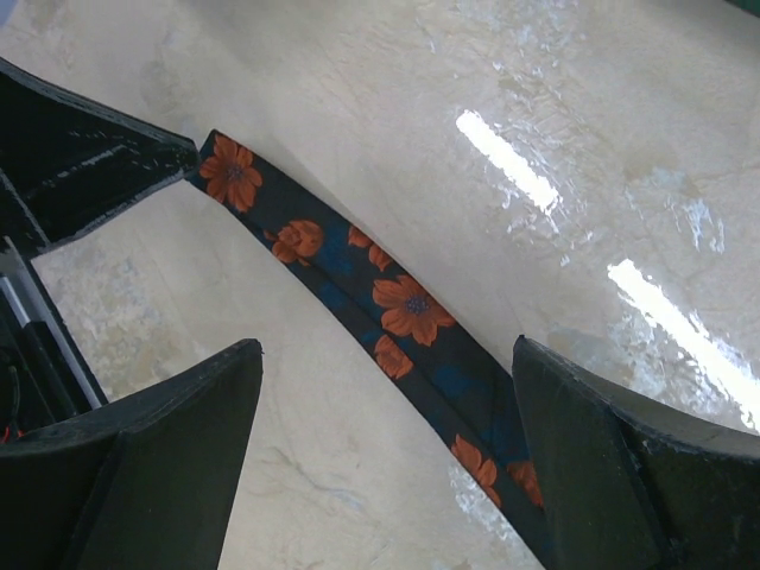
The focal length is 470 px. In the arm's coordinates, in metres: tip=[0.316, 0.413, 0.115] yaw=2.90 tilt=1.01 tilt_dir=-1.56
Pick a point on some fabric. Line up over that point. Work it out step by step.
Fabric: at (447, 374)
Spot straight below the gripper: (454, 343)
Error right in the picture: about -0.003 m
Error up in the picture: about -0.015 m
Picture right, in the arm's axes = (cos(yaw), sin(yaw)) = (cos(2.90), sin(2.90)) = (-0.971, 0.239)
Picture up, in the arm's axes = (-sin(yaw), cos(yaw)) = (-0.239, -0.971)
Move = error right * picture right + error up * picture up = -0.003 * (-0.971, 0.239) + (-0.015) * (-0.239, -0.971) = (0.006, 0.014) m
Goal = tip + move = (0.316, 0.413) + (0.006, 0.014) = (0.322, 0.427) m
Distance to move = sqrt(0.006^2 + 0.014^2) = 0.015 m
Lined up before moving (within 0.02 m)? 0.015 < 0.02, so yes
